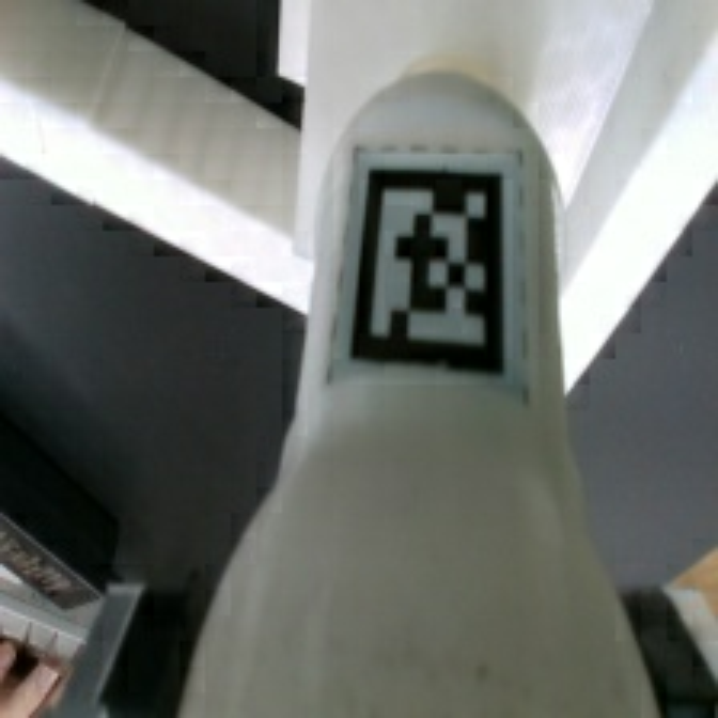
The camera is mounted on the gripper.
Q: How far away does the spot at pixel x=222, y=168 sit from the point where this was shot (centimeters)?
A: 16.3
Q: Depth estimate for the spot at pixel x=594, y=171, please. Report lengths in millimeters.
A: 156
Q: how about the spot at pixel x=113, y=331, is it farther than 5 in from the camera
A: Yes
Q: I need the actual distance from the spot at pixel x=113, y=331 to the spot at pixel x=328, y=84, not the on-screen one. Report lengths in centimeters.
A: 18.0
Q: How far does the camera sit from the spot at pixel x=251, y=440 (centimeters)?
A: 28.4
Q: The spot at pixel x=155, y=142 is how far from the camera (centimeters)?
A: 15.8
